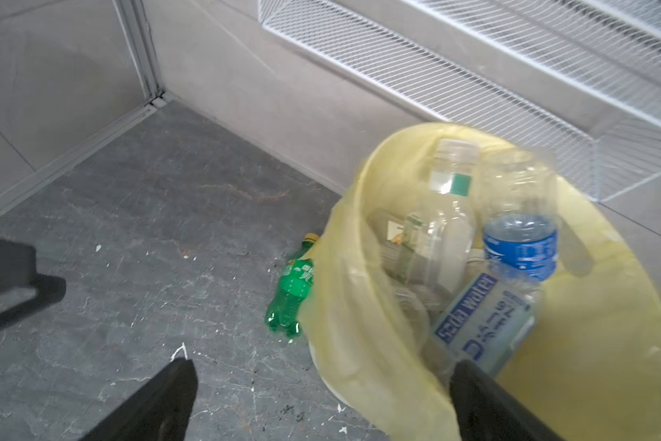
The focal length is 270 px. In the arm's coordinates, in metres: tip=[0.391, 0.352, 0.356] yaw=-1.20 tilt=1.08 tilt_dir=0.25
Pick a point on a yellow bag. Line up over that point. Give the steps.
Yellow bag: pixel (609, 369)
Going straight down, the gripper lands at: (264, 401)
Gap right in the picture ≈ 0.263 m
Gap up in the picture ≈ 0.014 m
Picture right, in the arm's axes = (cos(yaw), sin(yaw)) = (cos(-1.20), sin(-1.20)) = (0.362, -0.932)
Picture up, in the arm's axes = (-sin(yaw), cos(yaw)) = (0.932, 0.362)
Move = gap right × picture right + gap up × picture up = 0.263 × (0.362, -0.932) + 0.014 × (0.932, 0.362) = (0.108, -0.240) m
Goal = tip + move = (0.391, 0.352) + (0.108, -0.240) = (0.499, 0.112) m
Length of the move = √(0.108² + (-0.240)²) = 0.263 m
Lined up before the move (within 0.02 m)? 0.263 ≥ 0.02, so no
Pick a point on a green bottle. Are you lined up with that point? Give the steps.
Green bottle: pixel (296, 280)
Going straight down, the gripper lands at: (264, 401)
Gap right in the picture ≈ 0.028 m
Gap up in the picture ≈ 0.143 m
Picture right, in the arm's axes = (cos(yaw), sin(yaw)) = (cos(-1.20), sin(-1.20)) = (0.362, -0.932)
Picture up, in the arm's axes = (-sin(yaw), cos(yaw)) = (0.932, 0.362)
Move = gap right × picture right + gap up × picture up = 0.028 × (0.362, -0.932) + 0.143 × (0.932, 0.362) = (0.143, 0.026) m
Goal = tip + move = (0.391, 0.352) + (0.143, 0.026) = (0.534, 0.378) m
Length of the move = √(0.143² + 0.026²) = 0.145 m
Lined up (within 0.02 m)? 0.145 ≥ 0.02, so no
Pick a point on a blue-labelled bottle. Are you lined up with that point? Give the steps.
Blue-labelled bottle: pixel (508, 233)
Going straight down, the gripper lands at: (264, 401)
Gap right in the picture ≈ 0.227 m
Gap up in the picture ≈ 0.135 m
Picture right, in the arm's axes = (cos(yaw), sin(yaw)) = (cos(-1.20), sin(-1.20)) = (0.362, -0.932)
Picture up, in the arm's axes = (-sin(yaw), cos(yaw)) = (0.932, 0.362)
Move = gap right × picture right + gap up × picture up = 0.227 × (0.362, -0.932) + 0.135 × (0.932, 0.362) = (0.208, -0.163) m
Goal = tip + move = (0.391, 0.352) + (0.208, -0.163) = (0.599, 0.189) m
Length of the move = √(0.208² + (-0.163)²) = 0.264 m
Lined up (within 0.02 m)? 0.264 ≥ 0.02, so no
